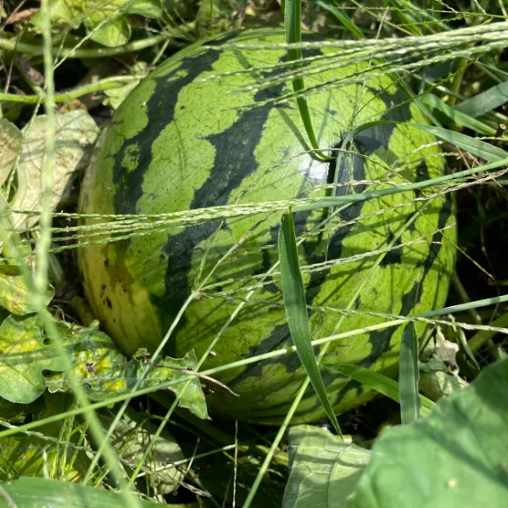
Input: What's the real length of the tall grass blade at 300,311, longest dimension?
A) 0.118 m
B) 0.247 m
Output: A
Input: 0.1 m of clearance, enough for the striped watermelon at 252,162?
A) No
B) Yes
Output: A
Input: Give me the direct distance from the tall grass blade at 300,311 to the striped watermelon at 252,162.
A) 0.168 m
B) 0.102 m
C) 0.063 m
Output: B
